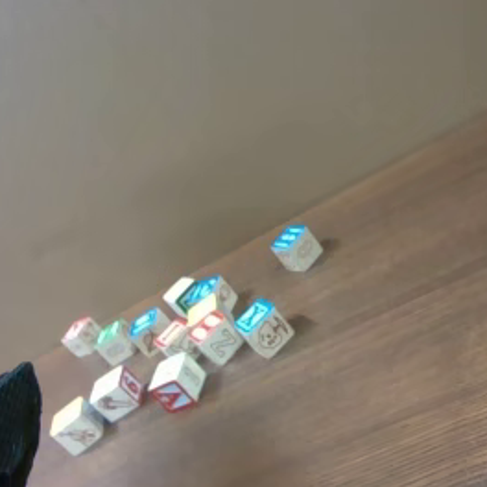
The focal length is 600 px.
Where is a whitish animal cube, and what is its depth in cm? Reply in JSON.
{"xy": [262, 323], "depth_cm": 46.0}
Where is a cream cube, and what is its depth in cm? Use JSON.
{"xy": [179, 377], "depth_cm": 46.8}
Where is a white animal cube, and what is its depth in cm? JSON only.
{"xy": [78, 423], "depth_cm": 50.5}
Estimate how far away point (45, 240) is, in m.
0.691
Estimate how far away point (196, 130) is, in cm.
62.7
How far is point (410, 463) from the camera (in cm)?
31.2
